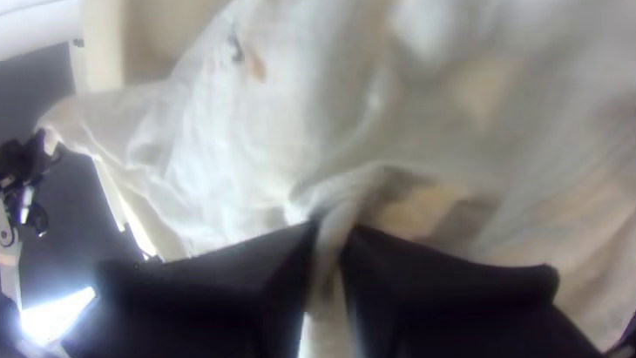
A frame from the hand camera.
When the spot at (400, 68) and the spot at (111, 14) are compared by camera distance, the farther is the spot at (111, 14).
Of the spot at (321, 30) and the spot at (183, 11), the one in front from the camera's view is the spot at (321, 30).
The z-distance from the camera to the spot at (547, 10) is 6.9 cm.
